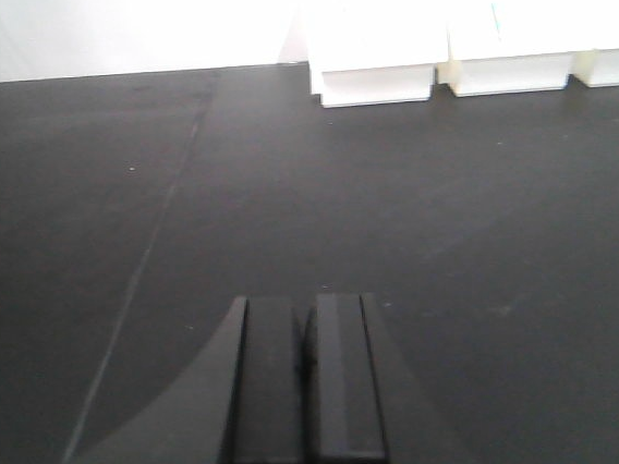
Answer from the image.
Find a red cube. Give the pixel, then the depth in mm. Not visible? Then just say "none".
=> none
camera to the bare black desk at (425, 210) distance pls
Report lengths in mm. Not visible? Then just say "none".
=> 436
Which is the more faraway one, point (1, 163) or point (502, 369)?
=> point (1, 163)
